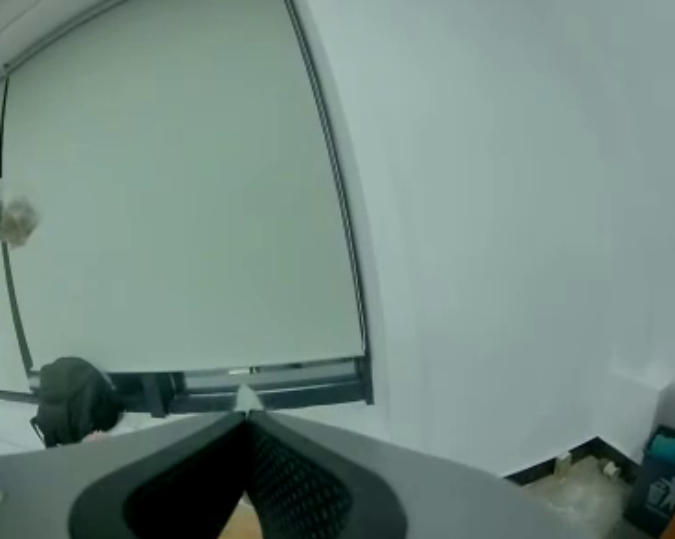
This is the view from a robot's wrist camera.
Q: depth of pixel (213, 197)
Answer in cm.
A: 91.8 centimeters
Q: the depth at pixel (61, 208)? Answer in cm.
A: 82.0 centimeters
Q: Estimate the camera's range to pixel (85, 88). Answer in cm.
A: 81.4 centimeters
